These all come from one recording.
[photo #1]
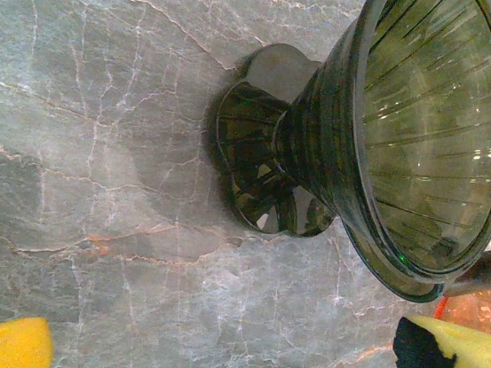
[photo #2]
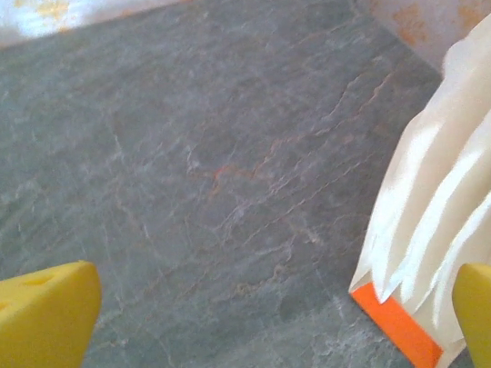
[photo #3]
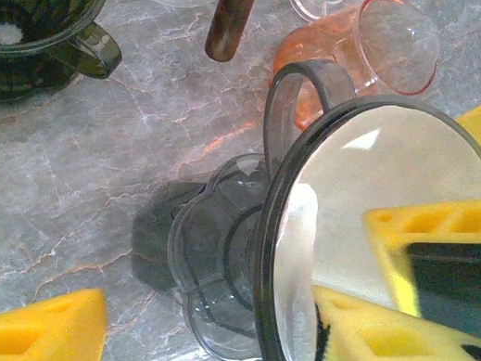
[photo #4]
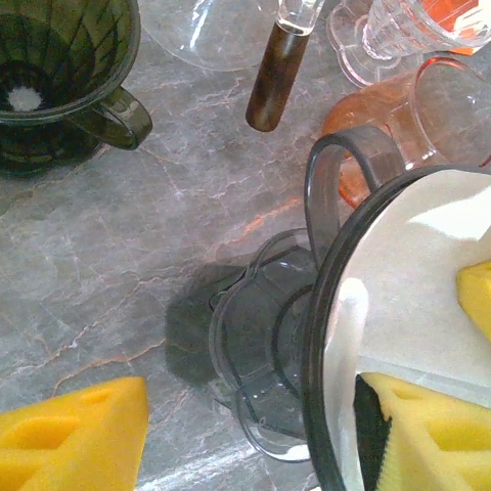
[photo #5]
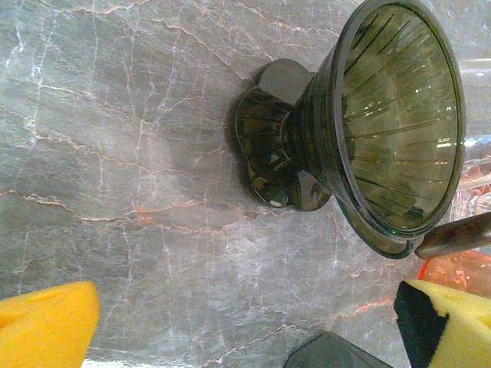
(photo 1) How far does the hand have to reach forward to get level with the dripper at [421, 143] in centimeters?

roughly 8.6 centimetres

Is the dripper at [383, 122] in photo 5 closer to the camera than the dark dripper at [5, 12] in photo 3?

yes

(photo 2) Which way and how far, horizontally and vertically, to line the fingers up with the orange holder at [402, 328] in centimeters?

right: 6.3 centimetres / down: 8.7 centimetres

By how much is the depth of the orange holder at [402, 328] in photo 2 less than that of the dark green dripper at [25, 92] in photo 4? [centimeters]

5.3 centimetres

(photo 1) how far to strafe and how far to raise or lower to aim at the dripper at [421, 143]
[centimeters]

right: 9.0 centimetres / up: 2.9 centimetres

